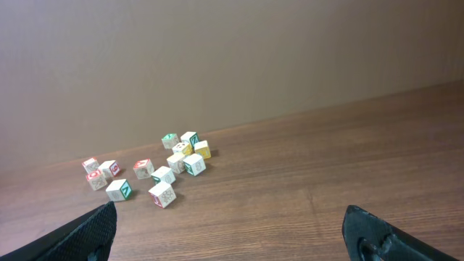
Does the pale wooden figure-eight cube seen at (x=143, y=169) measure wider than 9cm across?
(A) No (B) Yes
(A) No
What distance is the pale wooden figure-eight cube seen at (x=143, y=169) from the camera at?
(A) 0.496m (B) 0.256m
(A) 0.496m
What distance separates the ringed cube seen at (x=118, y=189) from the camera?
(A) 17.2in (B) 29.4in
(A) 17.2in
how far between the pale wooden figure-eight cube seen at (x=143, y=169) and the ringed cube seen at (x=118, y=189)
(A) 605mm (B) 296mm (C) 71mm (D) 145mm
(C) 71mm
